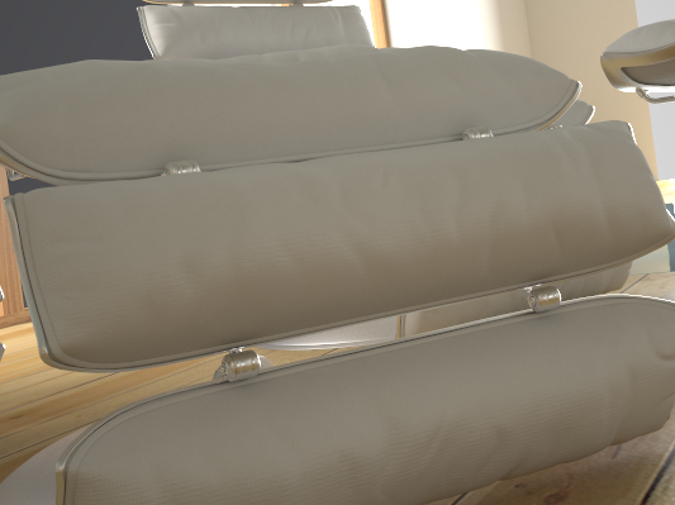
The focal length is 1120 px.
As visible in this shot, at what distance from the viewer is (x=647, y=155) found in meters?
7.22

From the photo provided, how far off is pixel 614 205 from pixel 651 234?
6 cm

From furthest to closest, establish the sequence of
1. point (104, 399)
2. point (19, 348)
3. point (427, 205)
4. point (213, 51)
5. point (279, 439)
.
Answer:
1. point (19, 348)
2. point (213, 51)
3. point (104, 399)
4. point (427, 205)
5. point (279, 439)

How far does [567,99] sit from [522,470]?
1.20 ft

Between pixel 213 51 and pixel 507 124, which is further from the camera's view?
pixel 213 51

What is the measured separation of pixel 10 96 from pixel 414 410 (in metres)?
0.39

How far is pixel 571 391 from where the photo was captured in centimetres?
91

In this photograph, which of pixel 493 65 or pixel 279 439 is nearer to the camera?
pixel 279 439

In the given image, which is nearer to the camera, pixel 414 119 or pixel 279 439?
pixel 279 439

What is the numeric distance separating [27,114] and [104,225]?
14cm

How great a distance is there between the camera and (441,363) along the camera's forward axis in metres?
0.88

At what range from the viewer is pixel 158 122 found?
2.89 ft

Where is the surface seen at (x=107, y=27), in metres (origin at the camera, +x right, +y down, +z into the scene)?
(-0.76, -0.74, 3.70)

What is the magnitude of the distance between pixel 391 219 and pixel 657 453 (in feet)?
1.18

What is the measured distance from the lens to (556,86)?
106 cm

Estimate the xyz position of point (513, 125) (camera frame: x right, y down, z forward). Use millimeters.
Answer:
(166, -119, 1043)

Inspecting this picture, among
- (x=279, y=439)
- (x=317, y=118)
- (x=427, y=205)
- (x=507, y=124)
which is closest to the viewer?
(x=279, y=439)

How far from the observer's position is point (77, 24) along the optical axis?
3566 millimetres

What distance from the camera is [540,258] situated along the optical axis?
0.92 metres

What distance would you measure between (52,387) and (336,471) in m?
1.21

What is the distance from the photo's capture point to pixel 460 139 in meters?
1.01

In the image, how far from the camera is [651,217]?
96 cm

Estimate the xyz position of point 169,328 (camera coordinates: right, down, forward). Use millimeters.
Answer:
(-112, 50, 768)
